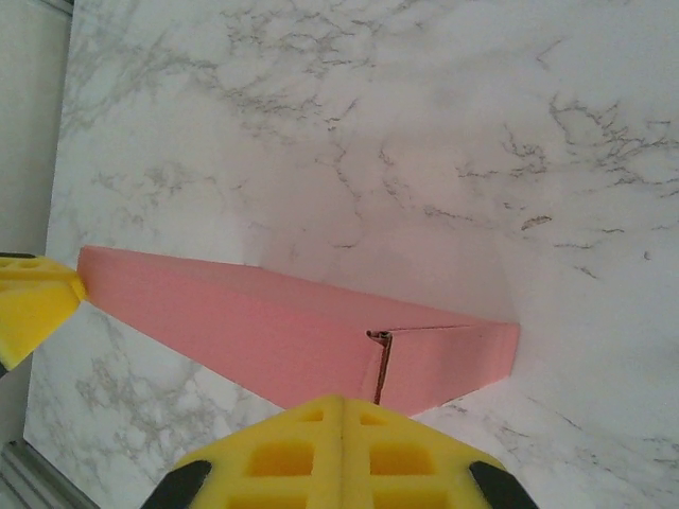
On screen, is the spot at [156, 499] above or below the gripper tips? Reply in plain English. In the photo, the spot at [156, 499] is below the gripper tips.
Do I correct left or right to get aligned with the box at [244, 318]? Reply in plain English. The lateral correction needed for the box at [244, 318] is to the left.
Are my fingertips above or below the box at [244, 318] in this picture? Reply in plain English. In the picture, the fingertips are below the box at [244, 318].
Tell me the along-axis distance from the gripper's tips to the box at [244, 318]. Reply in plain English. The fingertips would come level with the box at [244, 318] after a forward move of 5.0 centimetres.
